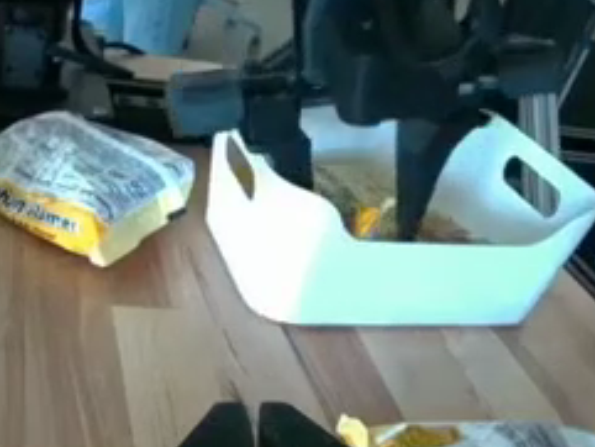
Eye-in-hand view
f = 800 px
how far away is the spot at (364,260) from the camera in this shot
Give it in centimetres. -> I'd estimate 40.6 cm.
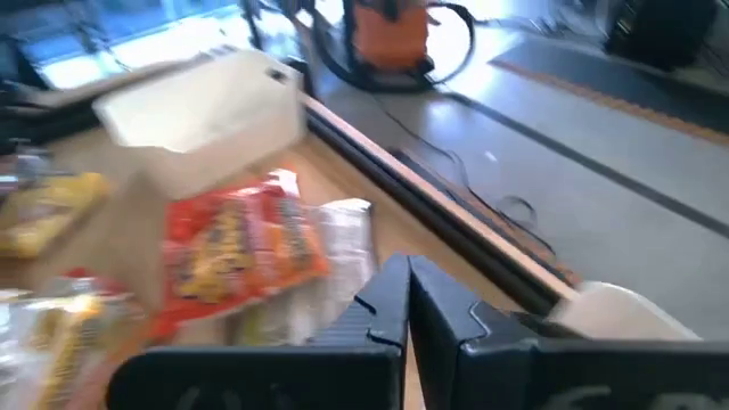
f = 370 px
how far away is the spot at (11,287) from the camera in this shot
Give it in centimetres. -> I'd estimate 34.0 cm.
